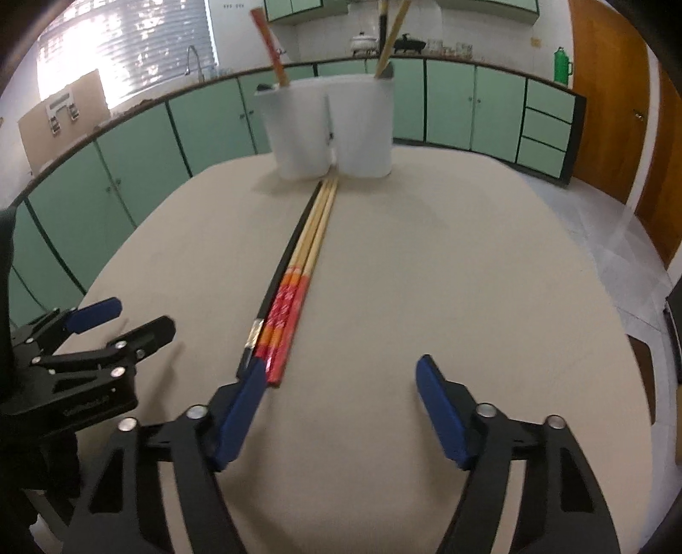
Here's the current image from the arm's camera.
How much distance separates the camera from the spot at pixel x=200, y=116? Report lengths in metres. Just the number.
1.077
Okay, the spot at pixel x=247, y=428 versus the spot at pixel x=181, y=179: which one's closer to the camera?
spot at pixel x=247, y=428
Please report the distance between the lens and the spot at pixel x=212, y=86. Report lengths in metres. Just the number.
1.023
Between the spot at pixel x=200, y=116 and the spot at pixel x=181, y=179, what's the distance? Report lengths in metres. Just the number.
0.384
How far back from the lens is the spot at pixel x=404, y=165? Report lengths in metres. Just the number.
0.311
